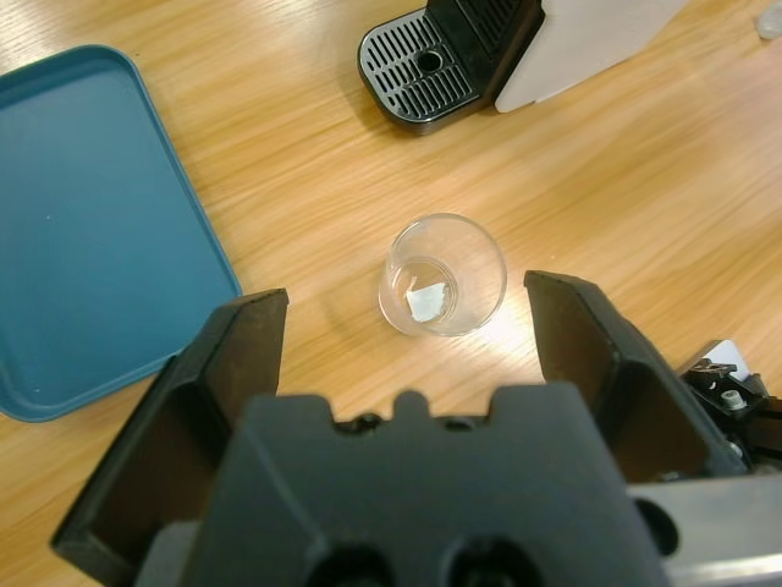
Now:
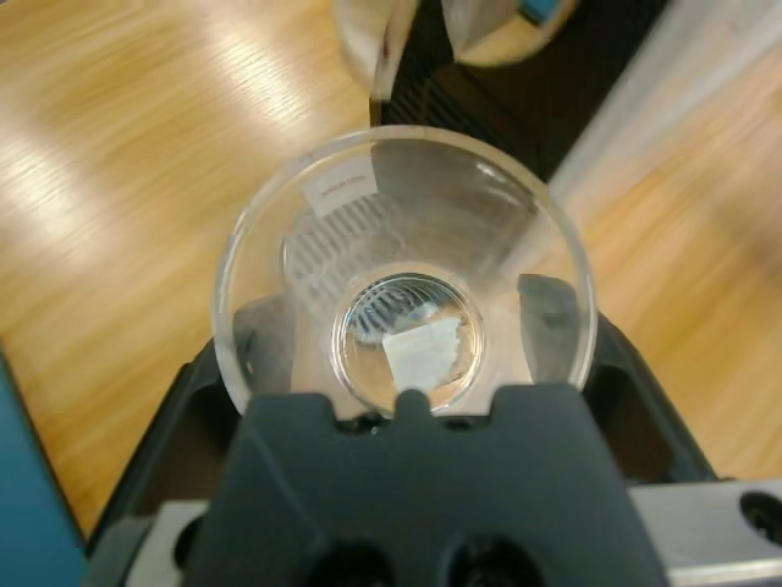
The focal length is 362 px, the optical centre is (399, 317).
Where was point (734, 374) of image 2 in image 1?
[642, 209]
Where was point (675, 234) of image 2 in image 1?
[628, 108]
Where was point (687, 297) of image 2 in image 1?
[625, 153]
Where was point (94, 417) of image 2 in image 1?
[209, 140]
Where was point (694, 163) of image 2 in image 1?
[656, 63]
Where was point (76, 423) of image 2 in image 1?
[196, 142]
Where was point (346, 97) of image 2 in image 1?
out of view
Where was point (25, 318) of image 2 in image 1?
[155, 62]
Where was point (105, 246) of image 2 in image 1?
[218, 23]
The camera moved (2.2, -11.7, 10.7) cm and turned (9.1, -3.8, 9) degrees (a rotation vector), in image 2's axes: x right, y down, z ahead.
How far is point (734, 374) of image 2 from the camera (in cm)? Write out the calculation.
Match in image 1: (642, 209)
Lens distortion: small
Without the rotation = (642, 209) rotated by (-9.1, 3.8, -9) degrees = (651, 227)
Shift in y = 227 - 374 = -147 px
Pixels from centre = 227 - 317 = -90 px
Depth = (focal length · move down - pixels from centre · move ahead) / shift = (362 · (-11.7) - (-90) · 10.7) / (-147) = (-4235.4 - (-963)) / (-147) = -3272.4 / (-147) = 22.3 cm
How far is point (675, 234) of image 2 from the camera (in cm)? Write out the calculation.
Match in image 1: (628, 108)
Lens distortion: small
Without the rotation = (628, 108) rotated by (-9.1, 3.8, -9) degrees = (612, 140)
Shift in y = 140 - 234 = -94 px
Pixels from centre = 140 - 317 = -177 px
Depth = (focal length · move down - pixels from centre · move ahead) / shift = (362 · (-11.7) - (-177) · 10.7) / (-94) = (-4235.4 - (-1893.9)) / (-94) = -2341.5 / (-94) = 24.9 cm
